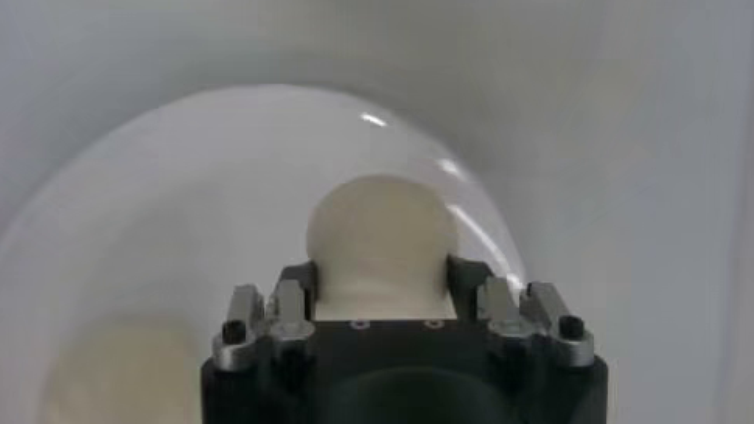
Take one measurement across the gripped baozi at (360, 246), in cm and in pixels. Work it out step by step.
Real size ≈ 6.9 cm
Opposite edges: (307, 246), (457, 246)
Size in the image = 457 - 307 = 150 px
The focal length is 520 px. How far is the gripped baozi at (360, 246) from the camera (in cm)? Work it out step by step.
Distance = focal length × real size / size in the image = 520 × 6.9 / 150 = 23.9 cm
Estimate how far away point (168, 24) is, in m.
0.290
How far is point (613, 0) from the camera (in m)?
0.374
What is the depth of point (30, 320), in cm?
26.0
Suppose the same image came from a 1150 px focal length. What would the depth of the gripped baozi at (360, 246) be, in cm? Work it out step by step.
Distance = focal length × real size / size in the image = 1150 × 6.9 / 150 = 52.9 cm
